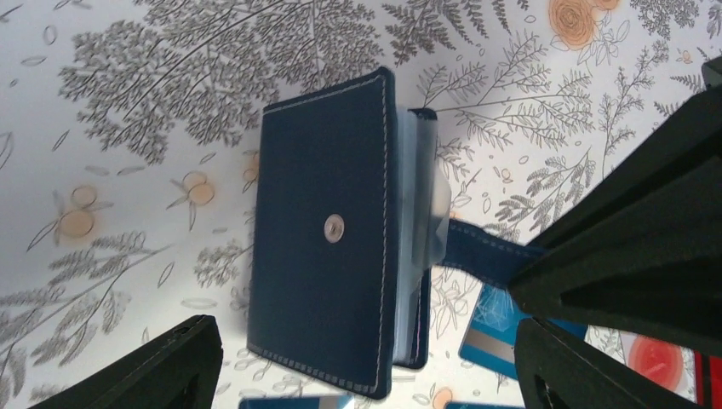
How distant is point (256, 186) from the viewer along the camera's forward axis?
170 millimetres

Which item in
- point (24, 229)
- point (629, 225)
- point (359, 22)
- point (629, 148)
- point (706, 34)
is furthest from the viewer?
point (706, 34)

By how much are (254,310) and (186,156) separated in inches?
2.87

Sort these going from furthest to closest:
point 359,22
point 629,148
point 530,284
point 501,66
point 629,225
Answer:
point 629,148, point 501,66, point 359,22, point 530,284, point 629,225

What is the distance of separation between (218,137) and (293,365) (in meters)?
0.102

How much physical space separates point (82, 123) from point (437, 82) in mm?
169

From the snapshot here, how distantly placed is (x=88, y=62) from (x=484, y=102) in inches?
7.68

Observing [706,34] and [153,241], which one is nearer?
[153,241]

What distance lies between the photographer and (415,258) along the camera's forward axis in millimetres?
129

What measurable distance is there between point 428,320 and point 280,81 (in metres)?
0.127

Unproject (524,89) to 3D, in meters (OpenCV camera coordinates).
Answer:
(0.099, -0.070, 0.225)

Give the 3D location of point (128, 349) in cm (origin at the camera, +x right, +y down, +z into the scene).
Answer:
(-9.6, 6.0, 14.9)

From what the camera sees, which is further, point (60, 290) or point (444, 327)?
point (444, 327)

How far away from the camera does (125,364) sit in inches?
2.62

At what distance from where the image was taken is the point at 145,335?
5.97 inches

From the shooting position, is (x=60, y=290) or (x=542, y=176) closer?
(x=60, y=290)

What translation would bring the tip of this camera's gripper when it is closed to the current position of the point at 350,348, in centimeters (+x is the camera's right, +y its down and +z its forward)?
(-0.6, 1.2, 2.4)

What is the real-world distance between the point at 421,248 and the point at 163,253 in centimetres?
10.8

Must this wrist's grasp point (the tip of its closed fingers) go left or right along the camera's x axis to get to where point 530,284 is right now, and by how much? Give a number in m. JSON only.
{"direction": "right", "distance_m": 0.053}

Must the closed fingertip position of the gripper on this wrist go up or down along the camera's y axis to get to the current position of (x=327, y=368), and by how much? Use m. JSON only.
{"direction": "down", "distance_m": 0.022}

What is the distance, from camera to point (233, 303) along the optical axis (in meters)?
0.164

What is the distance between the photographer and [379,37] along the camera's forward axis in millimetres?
194

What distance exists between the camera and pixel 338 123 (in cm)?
12.9

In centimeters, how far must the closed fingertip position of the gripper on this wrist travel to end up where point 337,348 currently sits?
3.3

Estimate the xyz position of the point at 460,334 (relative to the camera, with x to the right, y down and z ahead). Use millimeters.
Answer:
(54, 72, 202)

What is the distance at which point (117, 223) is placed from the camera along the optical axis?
15.0 cm

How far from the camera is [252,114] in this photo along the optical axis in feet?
0.560
